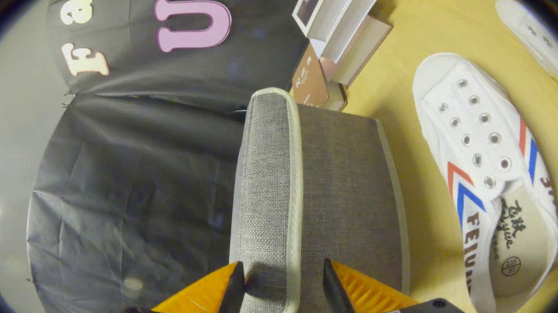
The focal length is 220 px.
Please report the distance between the lens and the black cloth wall at column 130, row 183. In m, please. Roughly is fine. -> 0.83 metres
Camera-to-surface at column 161, row 169 range, in m? Roughly is fine. -> 0.90 metres
distance from camera to the surface at column 405, row 179, in m? Roughly is fine. -> 0.24 metres
What's the depth of the brown card at column 311, row 78 in this frame, in m? Roughly is fine. -> 0.49 metres
